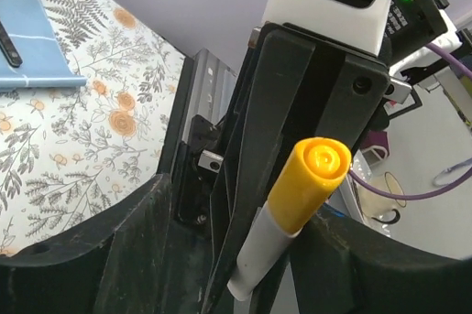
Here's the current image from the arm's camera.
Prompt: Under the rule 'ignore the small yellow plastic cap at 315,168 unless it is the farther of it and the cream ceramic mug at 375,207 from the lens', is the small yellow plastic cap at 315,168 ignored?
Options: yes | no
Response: yes

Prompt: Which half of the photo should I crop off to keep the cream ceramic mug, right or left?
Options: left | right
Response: left

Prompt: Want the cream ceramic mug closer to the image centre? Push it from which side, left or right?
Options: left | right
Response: right

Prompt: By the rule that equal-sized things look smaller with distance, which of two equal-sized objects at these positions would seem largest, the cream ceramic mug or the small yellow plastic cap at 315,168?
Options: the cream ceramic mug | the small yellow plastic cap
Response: the small yellow plastic cap

